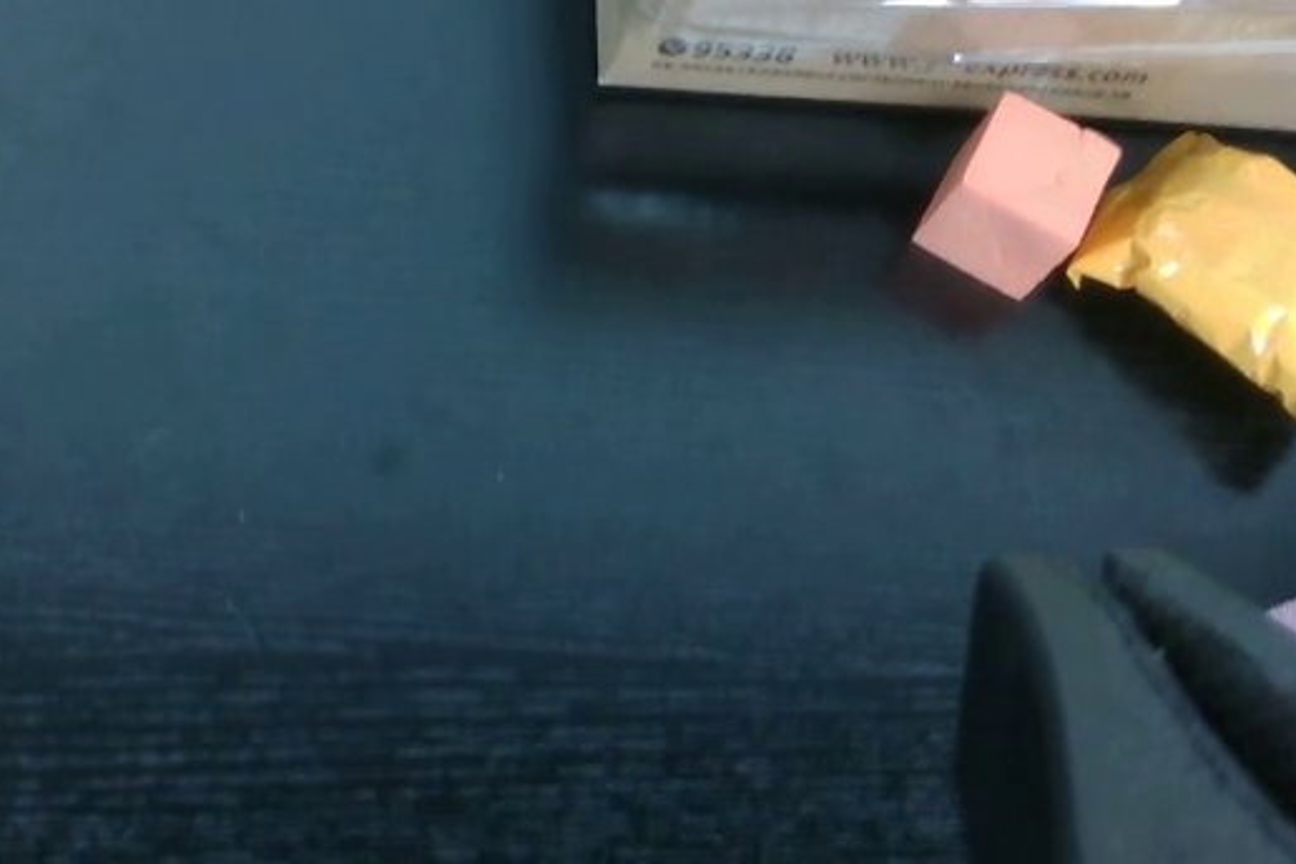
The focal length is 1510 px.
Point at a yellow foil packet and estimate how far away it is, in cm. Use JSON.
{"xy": [1204, 234], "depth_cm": 43.8}
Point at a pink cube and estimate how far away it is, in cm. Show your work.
Location: (1010, 212)
Endpoints: (973, 278), (1064, 118)
Apparent size = √((1064 - 973)² + (278 - 118)²) = 184 px
Actual size ≈ 5.2 cm
Depth = focal length · actual size / apparent size = 1510 · 5.2 / 184 = 42.7 cm
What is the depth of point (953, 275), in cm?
45.0
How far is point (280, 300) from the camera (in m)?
0.419
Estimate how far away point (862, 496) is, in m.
0.412
